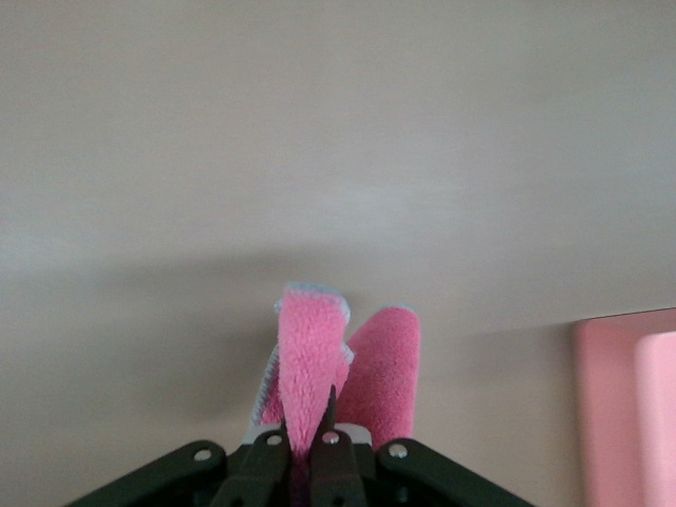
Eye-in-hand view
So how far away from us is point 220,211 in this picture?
41.5 cm
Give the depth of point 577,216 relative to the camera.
44.1 cm
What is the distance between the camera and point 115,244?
40.9 cm
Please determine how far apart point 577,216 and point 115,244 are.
48.5 cm
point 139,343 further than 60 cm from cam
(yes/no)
no
